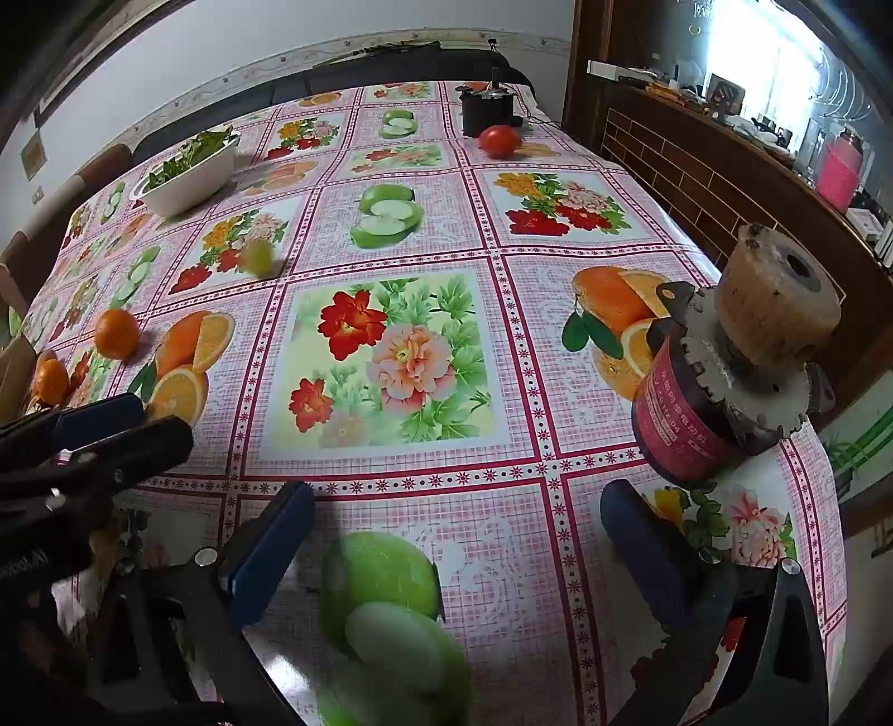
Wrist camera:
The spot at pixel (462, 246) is 0.0 in above the tabletop.
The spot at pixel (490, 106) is 1.5 in above the tabletop.
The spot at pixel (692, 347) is 2.1 in above the tabletop.
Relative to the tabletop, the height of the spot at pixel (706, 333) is 2.2 in.
